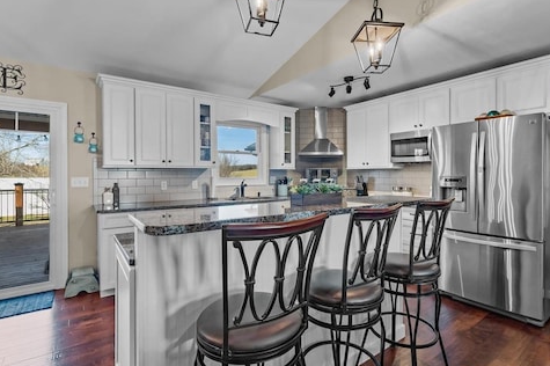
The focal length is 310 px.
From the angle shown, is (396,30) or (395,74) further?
(395,74)

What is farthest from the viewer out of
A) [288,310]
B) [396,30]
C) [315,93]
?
[315,93]

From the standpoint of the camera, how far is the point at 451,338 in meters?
2.45

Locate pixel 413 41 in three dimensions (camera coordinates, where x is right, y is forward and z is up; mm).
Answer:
(1297, 2843, 1323)

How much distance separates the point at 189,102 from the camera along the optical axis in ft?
13.6

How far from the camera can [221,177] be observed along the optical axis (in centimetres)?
482

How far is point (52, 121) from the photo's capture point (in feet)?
11.9

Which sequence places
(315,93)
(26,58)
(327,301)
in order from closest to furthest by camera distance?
(327,301) < (26,58) < (315,93)

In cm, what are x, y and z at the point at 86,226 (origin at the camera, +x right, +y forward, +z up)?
(-219, 379, -50)

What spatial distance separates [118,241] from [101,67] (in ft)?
9.22

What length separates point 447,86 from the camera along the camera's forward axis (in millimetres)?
3646

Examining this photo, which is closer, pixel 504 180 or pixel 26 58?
pixel 504 180

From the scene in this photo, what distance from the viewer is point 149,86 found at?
3851 millimetres

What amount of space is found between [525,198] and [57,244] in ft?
15.6

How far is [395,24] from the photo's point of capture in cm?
192

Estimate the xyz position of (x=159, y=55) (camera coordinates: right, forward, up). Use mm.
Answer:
(-1322, 3658, 1477)

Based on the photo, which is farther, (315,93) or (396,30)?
(315,93)

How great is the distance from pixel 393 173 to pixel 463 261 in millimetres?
1963

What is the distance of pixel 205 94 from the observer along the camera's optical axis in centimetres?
428

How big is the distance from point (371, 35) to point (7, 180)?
386 centimetres

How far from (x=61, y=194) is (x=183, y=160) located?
1363 millimetres

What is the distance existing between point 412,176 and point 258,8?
3.63m

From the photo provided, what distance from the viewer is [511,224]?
9.03 ft
